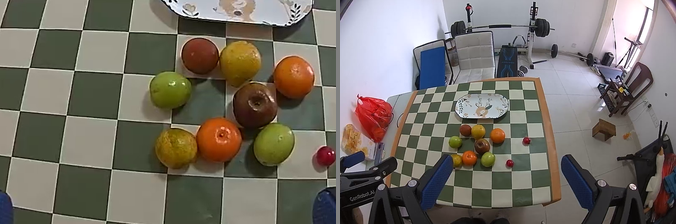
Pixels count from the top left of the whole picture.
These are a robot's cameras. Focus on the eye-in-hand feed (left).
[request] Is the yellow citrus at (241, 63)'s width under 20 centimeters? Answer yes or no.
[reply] Yes
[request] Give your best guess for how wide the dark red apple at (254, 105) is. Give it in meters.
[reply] 0.065 meters
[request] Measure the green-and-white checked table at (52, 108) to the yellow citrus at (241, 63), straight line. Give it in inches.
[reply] 11.8 inches
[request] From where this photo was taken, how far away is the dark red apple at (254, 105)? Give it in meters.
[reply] 0.498 meters
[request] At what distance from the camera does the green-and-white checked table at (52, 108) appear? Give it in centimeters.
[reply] 55.9 centimeters
